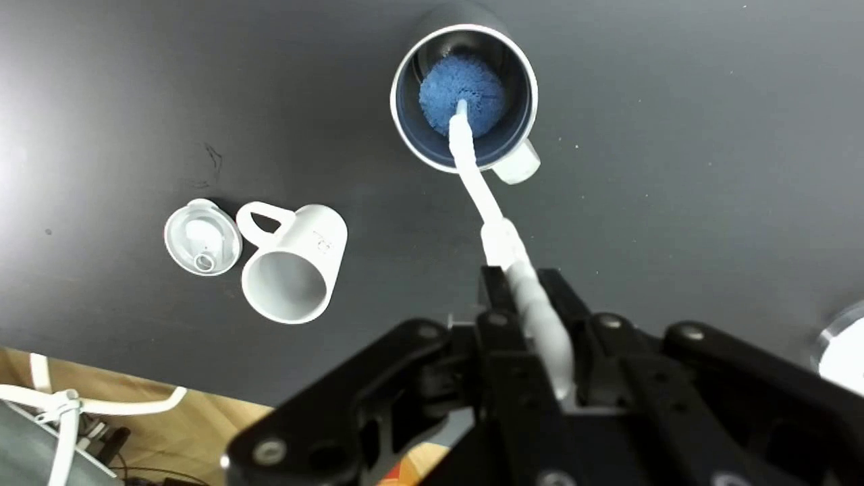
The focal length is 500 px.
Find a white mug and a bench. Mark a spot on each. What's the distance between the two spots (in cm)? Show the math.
White mug: at (325, 252), depth ≈ 48.4 cm
Bench: at (674, 202), depth ≈ 55.1 cm
Gap across the image ≈ 37.8 cm
Depth gap = 55.1 − 48.4 = 6.7 cm
Distance = √(gap across the image² + depth gap²) = √(37.8² + 6.7²) = 38.4 cm
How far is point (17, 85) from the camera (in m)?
0.516
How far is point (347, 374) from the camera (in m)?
0.103
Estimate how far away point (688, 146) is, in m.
0.521
